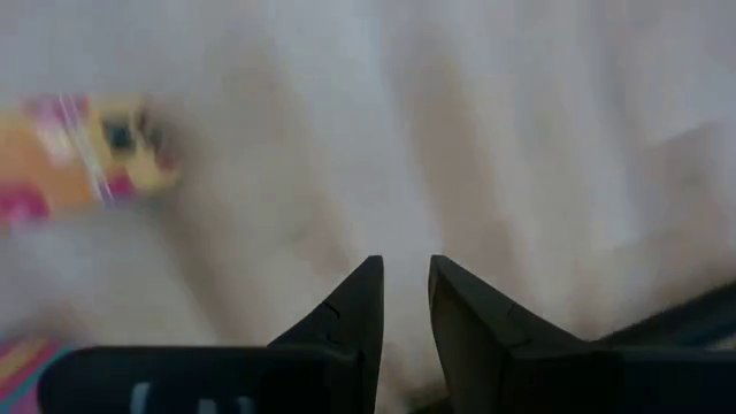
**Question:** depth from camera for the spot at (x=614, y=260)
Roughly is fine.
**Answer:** 23cm

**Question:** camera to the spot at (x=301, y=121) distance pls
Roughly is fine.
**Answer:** 18cm

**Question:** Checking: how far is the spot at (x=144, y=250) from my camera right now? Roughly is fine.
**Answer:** 18cm

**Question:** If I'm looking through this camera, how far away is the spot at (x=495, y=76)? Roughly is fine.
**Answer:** 19cm

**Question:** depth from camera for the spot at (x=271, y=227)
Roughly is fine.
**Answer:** 19cm

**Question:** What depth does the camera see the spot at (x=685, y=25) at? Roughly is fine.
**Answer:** 20cm

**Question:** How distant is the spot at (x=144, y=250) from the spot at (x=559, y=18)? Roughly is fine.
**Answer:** 24cm

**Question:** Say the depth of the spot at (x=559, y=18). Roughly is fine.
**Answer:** 19cm

